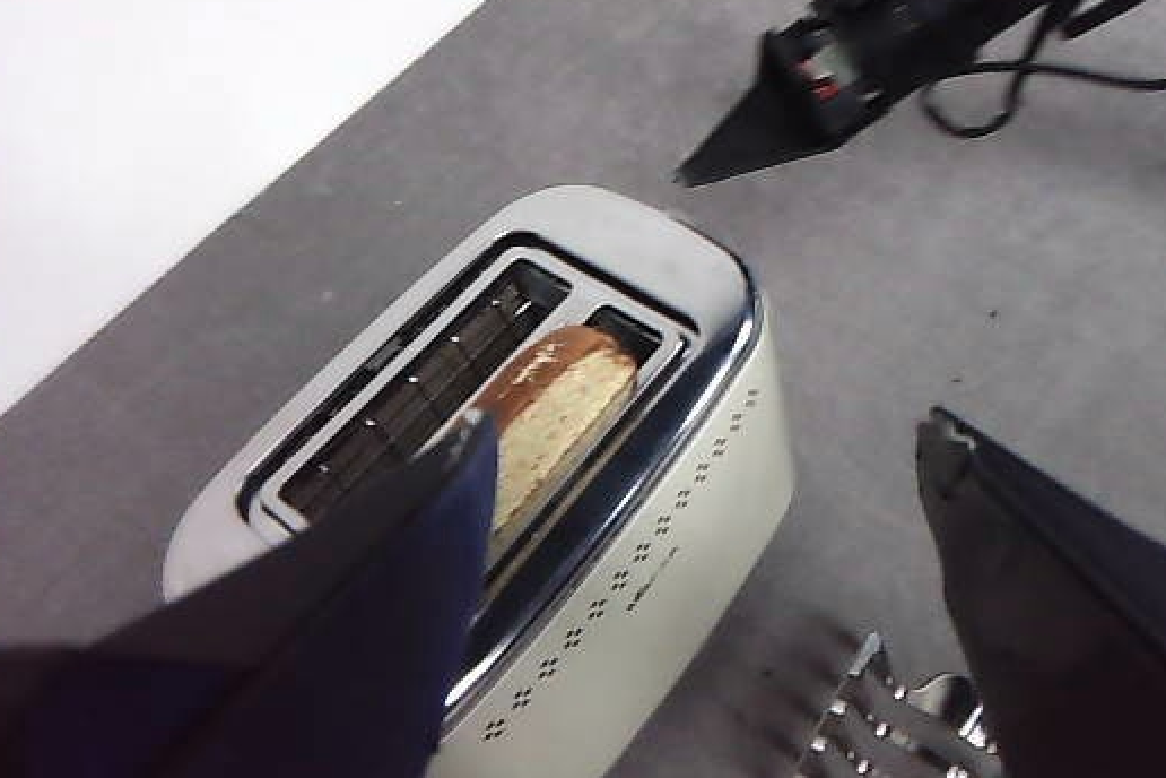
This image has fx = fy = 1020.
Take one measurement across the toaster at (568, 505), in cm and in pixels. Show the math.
Actual span ≈ 21.9 cm
Edges: (339, 351), (723, 610)
Span in the image = √((723 − 339)² + (610 − 351)²) = 463 px
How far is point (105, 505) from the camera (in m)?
0.632
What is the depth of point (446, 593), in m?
0.105
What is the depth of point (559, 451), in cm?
39.7
